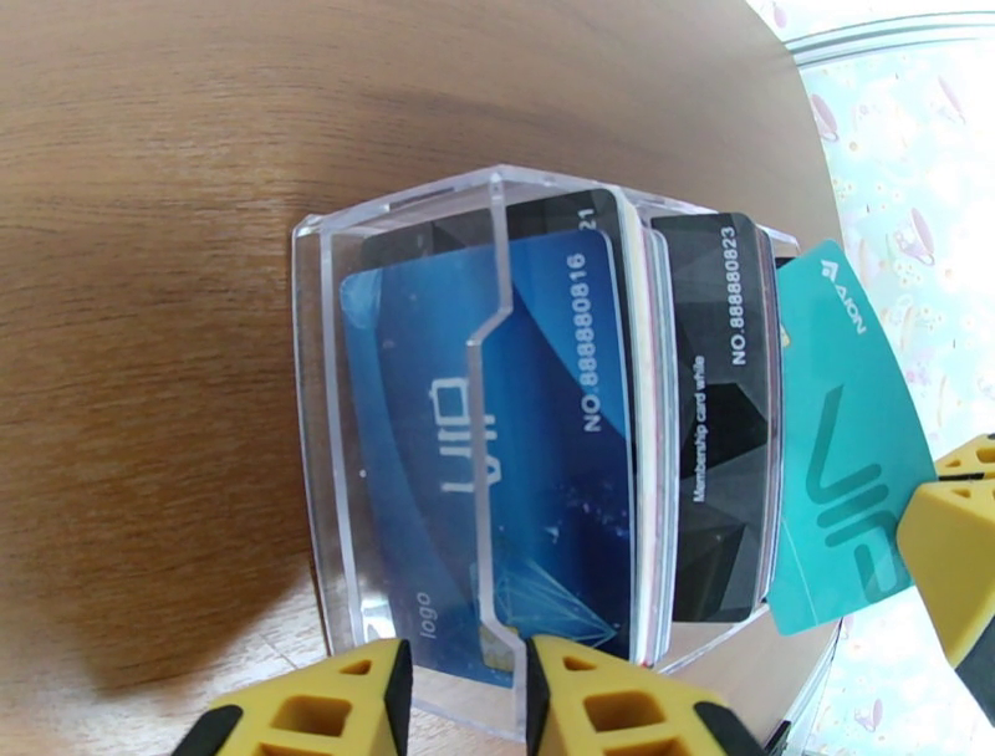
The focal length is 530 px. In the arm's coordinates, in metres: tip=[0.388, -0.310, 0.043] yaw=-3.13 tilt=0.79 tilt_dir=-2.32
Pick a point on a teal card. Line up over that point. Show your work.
Teal card: pixel (846, 435)
Going straight down, the gripper lands at: (487, 648)
Offset right in the picture: about 0.073 m
Offset up in the picture: about 0.039 m
Picture right, in the arm's axes = (cos(yaw), sin(yaw)) = (cos(-3.13), sin(-3.13)) = (-1.000, -0.012)
Picture up, in the arm's axes = (-sin(yaw), cos(yaw)) = (0.012, -1.000)
Move = offset right * picture right + offset up * picture up = 0.073 * (-1.000, -0.012) + 0.039 * (0.012, -1.000) = (-0.073, -0.040) m
Goal = tip + move = (0.388, -0.310) + (-0.073, -0.040) = (0.315, -0.350) m
Length of the move = sqrt((-0.073)^2 + (-0.040)^2) = 0.083 m
Lined up to begin with (within 0.02 m)? 0.083 >= 0.02, so no
